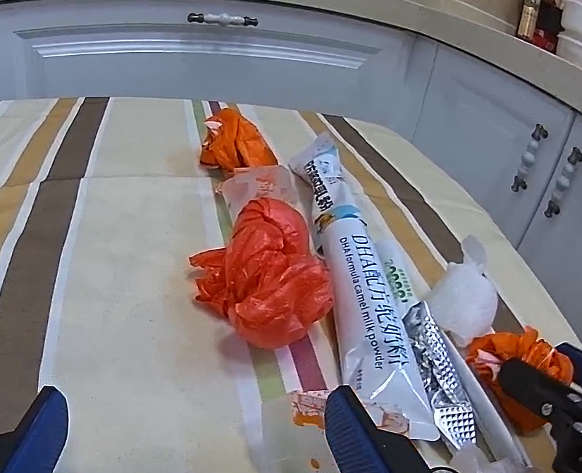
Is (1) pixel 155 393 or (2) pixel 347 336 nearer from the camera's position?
(1) pixel 155 393

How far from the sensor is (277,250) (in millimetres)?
209

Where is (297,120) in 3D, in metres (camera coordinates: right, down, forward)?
(0.011, -0.135, 0.497)

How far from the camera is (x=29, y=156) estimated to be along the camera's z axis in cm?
31.3

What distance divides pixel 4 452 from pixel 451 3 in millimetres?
1096

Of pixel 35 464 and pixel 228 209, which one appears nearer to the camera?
pixel 35 464

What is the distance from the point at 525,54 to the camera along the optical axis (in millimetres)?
581

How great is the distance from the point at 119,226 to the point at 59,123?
20.6 centimetres

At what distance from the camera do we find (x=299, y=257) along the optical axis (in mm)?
189

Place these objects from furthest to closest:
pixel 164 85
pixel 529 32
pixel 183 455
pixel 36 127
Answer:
pixel 529 32 → pixel 164 85 → pixel 36 127 → pixel 183 455

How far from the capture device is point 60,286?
0.665 ft

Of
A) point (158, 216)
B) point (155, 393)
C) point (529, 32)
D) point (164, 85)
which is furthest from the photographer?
point (529, 32)

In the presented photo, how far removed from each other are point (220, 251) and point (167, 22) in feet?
1.864

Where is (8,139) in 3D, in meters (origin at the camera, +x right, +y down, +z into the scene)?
(-0.254, -0.098, 0.335)

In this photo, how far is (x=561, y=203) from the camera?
0.586 meters

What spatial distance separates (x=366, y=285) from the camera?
0.214m

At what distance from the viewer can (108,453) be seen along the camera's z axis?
0.138 m

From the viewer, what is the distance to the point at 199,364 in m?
0.184

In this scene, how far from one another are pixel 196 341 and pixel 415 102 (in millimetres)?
816

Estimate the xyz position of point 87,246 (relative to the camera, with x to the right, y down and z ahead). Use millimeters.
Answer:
(-118, 4, 233)

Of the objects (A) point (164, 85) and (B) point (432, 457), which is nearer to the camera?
(B) point (432, 457)

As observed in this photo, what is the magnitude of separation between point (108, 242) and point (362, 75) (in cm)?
73.1

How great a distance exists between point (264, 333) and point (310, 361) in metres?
0.039
